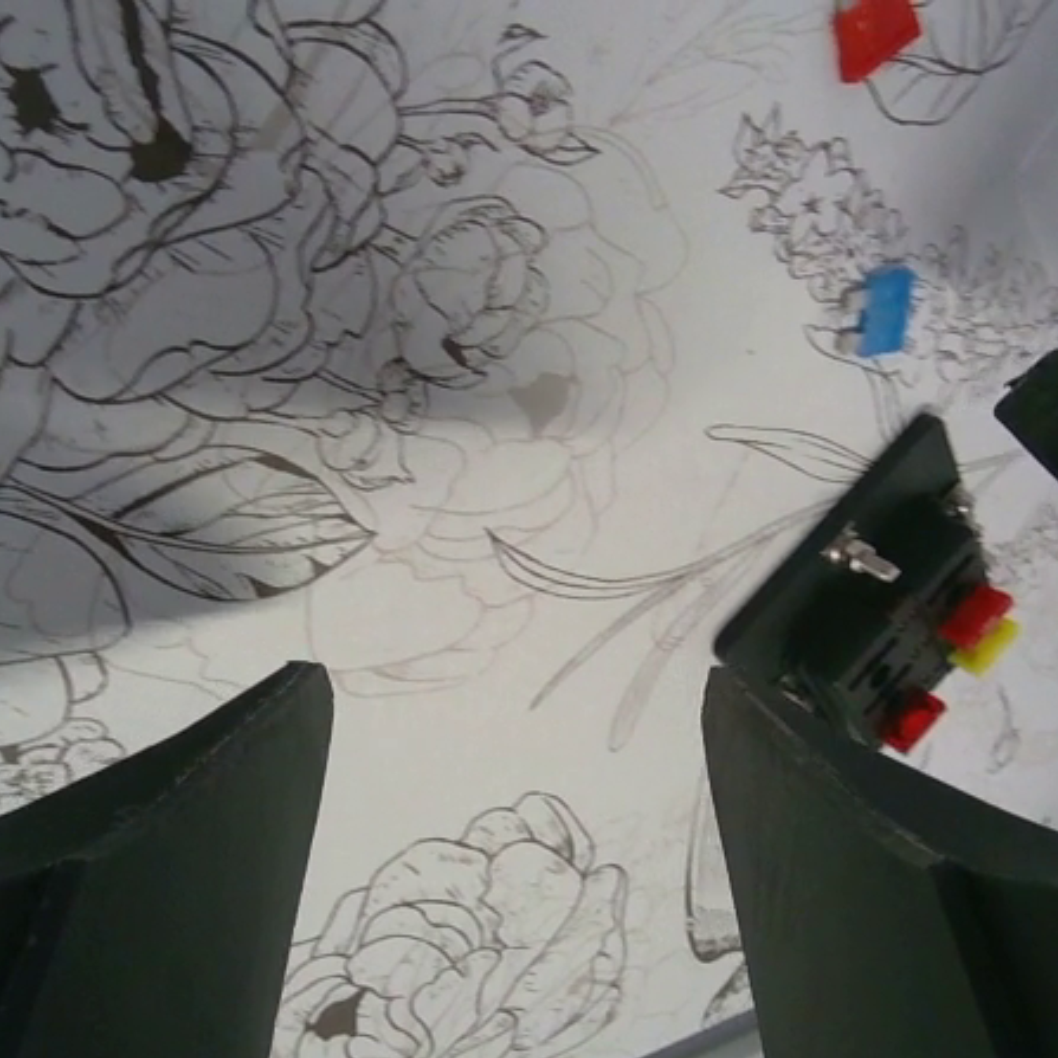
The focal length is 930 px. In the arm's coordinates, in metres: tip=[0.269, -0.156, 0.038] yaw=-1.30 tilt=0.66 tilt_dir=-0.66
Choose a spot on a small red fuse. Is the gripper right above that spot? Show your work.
Small red fuse: at (985, 604)
Where the gripper would land: (391, 591)
Gap right in the image ~ 0.158 m
Gap up in the image ~ -0.040 m
Image right, in the arm's axes = (cos(yaw), sin(yaw)) = (cos(-1.30), sin(-1.30)) = (0.267, -0.964)
Image up, in the arm's axes = (-sin(yaw), cos(yaw)) = (0.964, 0.267)
Move = gap right * image right + gap up * image up = 0.158 * (0.267, -0.964) + (-0.040) * (0.964, 0.267) = (0.004, -0.163) m
Goal = tip + move = (0.269, -0.156) + (0.004, -0.163) = (0.273, -0.319) m
Length of the move = sqrt(0.004**2 + (-0.163)**2) = 0.163 m
Lined up (within 0.02 m)? 0.163 >= 0.02, so no
